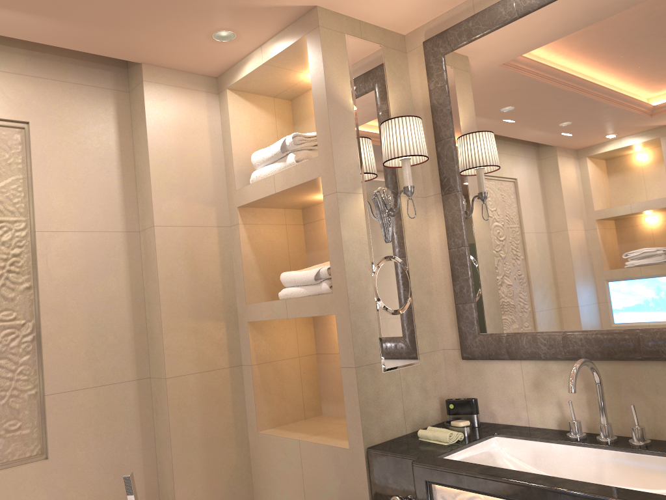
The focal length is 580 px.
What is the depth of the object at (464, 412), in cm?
220.5
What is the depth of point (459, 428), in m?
2.094
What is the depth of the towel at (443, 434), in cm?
204.5
